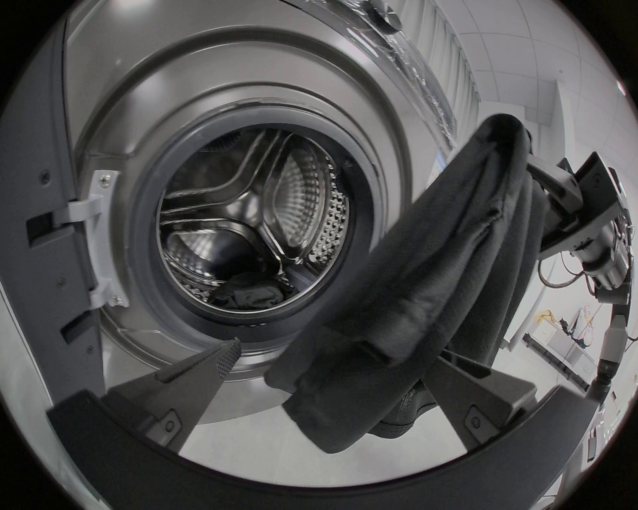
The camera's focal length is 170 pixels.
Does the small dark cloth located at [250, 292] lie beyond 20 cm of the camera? yes
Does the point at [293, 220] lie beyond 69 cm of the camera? no
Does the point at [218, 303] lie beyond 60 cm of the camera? no
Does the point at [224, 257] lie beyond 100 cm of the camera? no
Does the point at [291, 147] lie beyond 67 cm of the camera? no
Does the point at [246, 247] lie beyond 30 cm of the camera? yes
